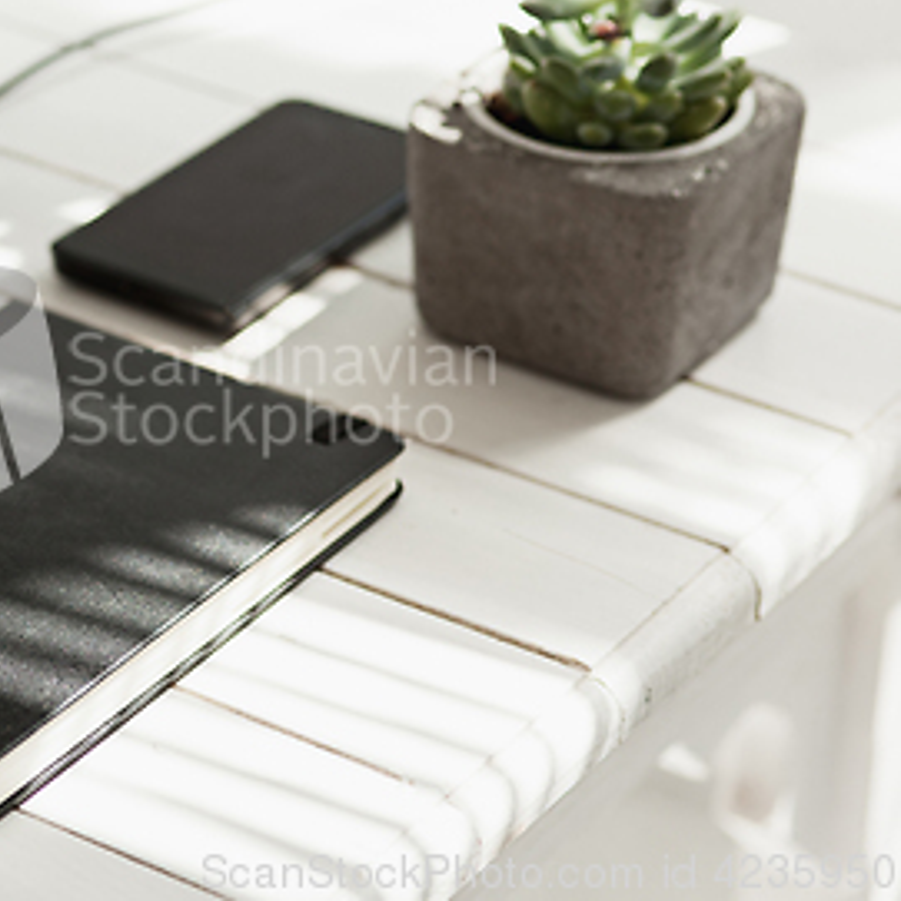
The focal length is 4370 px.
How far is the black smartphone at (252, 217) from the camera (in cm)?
141.4
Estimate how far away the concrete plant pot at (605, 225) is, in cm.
132.8
